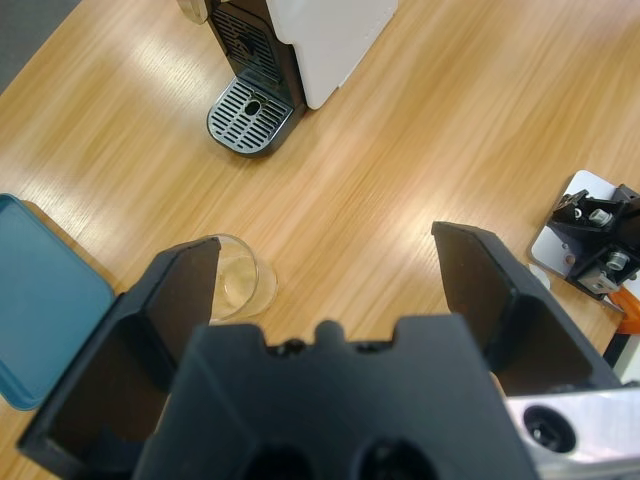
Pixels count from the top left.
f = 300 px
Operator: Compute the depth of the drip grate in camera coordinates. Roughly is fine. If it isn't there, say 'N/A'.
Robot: 327 millimeters
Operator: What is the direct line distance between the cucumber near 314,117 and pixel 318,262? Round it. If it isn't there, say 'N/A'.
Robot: N/A
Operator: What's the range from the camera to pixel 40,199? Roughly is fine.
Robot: 363 millimeters
